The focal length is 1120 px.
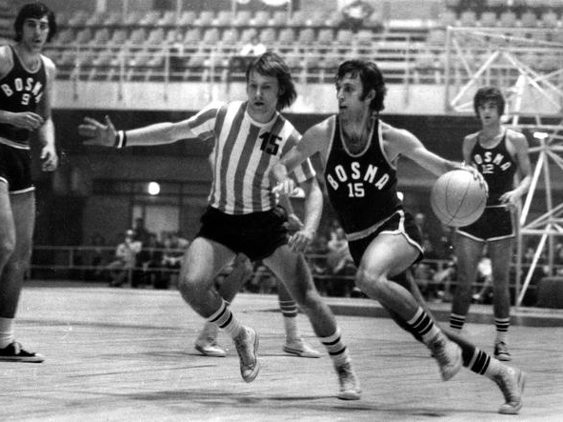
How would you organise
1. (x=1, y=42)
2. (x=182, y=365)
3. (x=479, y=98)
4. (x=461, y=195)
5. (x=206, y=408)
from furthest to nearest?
(x=1, y=42) > (x=479, y=98) > (x=182, y=365) > (x=461, y=195) > (x=206, y=408)

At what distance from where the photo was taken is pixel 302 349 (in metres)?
7.89

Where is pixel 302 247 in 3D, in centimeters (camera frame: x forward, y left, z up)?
(531, -10, -17)

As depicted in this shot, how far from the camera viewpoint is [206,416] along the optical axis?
4.55 metres

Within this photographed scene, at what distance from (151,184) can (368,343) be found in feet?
63.2

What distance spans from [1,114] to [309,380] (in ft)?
7.67

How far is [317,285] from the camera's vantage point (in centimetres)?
2187

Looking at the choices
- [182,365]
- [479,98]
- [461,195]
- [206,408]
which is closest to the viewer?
[206,408]

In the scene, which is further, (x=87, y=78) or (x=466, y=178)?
(x=87, y=78)

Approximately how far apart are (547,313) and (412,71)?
1260 centimetres

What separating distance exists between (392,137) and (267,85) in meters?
0.80

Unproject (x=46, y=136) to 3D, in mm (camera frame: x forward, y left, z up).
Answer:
(6983, 1476, 466)

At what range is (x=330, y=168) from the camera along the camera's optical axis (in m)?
5.59

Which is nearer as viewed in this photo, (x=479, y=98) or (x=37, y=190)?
(x=479, y=98)

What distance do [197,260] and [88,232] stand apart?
23442mm

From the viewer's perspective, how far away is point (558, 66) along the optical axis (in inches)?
870

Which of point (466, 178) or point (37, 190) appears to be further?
point (37, 190)

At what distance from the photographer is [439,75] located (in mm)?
24586

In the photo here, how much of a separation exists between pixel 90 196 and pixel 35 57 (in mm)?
22120

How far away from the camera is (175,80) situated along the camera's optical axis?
2640 cm

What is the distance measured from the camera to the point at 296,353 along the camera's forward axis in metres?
7.89

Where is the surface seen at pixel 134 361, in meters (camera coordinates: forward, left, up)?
(6.92, 0.91, -0.93)

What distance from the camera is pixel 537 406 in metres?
5.37
